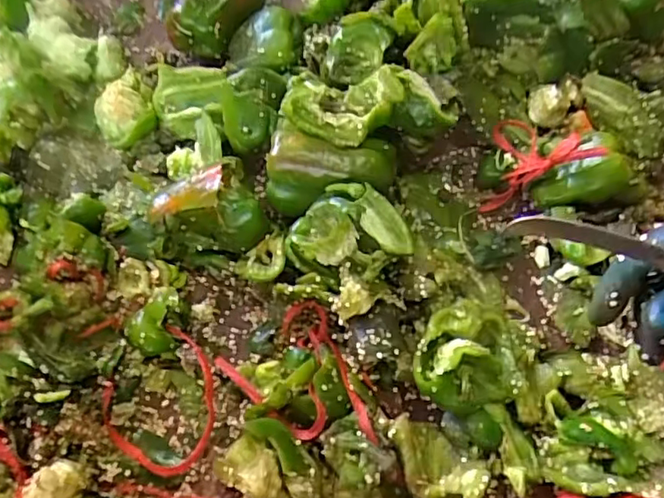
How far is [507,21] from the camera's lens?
22.07 inches

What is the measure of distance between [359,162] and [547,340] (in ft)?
0.74

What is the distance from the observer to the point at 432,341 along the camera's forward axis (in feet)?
1.58

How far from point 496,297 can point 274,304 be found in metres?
0.20

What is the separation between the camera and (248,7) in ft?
2.01

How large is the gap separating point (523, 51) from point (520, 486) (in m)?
0.40

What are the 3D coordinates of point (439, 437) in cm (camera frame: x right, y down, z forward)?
(8.8, 15.4, 47.8)

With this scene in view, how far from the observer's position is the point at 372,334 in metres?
0.48

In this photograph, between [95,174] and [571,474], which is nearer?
[571,474]

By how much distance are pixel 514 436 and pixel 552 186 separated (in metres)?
0.22

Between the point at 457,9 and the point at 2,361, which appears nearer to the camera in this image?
the point at 2,361

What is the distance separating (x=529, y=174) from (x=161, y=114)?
1.216ft

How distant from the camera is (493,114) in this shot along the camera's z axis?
575 mm

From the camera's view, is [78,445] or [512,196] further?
[512,196]

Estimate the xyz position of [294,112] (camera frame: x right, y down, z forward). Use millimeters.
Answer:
(-33, -120, 517)

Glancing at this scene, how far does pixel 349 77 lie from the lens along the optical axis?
56.1 cm

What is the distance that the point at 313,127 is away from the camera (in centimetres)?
52.1

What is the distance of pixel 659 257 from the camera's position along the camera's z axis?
0.34 metres

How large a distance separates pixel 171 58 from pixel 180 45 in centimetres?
2.9

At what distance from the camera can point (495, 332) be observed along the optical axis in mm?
495

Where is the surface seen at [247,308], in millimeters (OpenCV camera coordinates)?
(-77, 55, 539)
